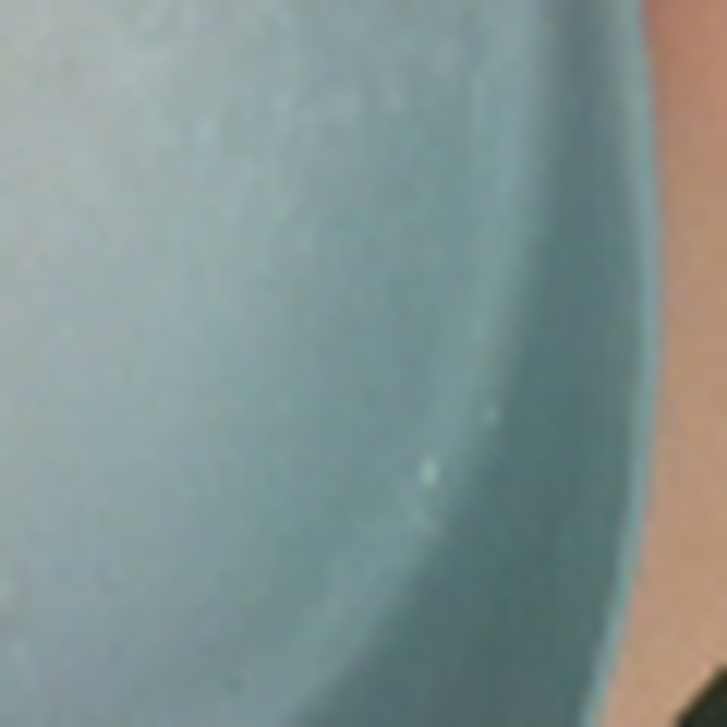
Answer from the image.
depth to the pale dish seen at [175, 527] (inches): 5.9
distance between the spot at [284, 139] and the pale dish seen at [175, 527] (inches): 1.3
Euclidean the spot at [42, 333]–the spot at [66, 127] (inches): 0.6
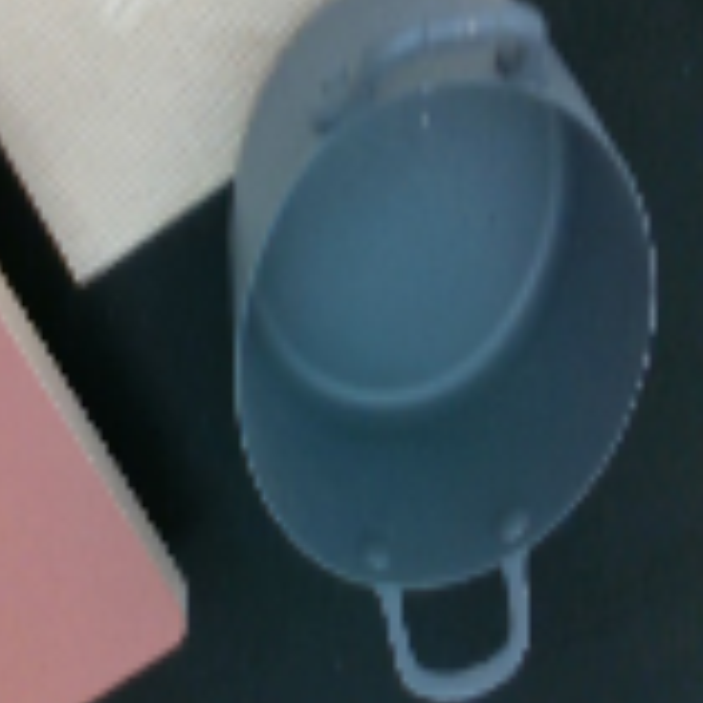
depth to the pot seen at [445, 284] (inches): 10.0
distance between the spot at [619, 277] and the pot seen at [445, 284] (inches): 2.0
Euclidean the spot at [465, 378]–the spot at [331, 311] (inches): 1.8
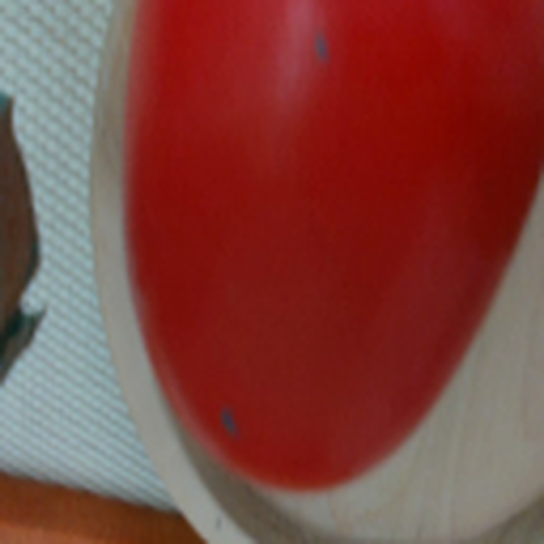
depth to the red tomato seen at [320, 235] (inches): 1.9
distance between the spot at [23, 482] and the red tomato seen at [320, 235] (inches): 4.2
Euclidean the spot at [490, 414]–the pale round plate seen at [172, 461] (inches): 2.6
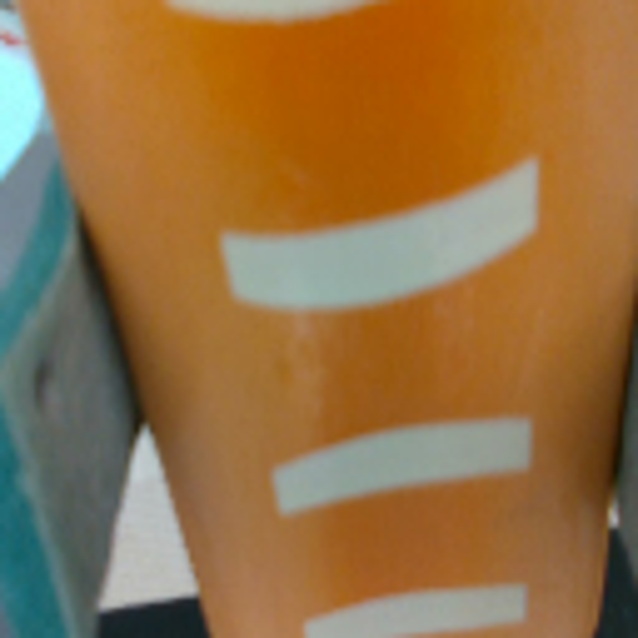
depth to the loaf seen at [351, 326] (inches): 2.1
distance between the loaf seen at [351, 326] and the spot at [256, 246] (inches): 0.4
Euclidean the spot at [331, 112]–the spot at [371, 316] (inches): 0.6
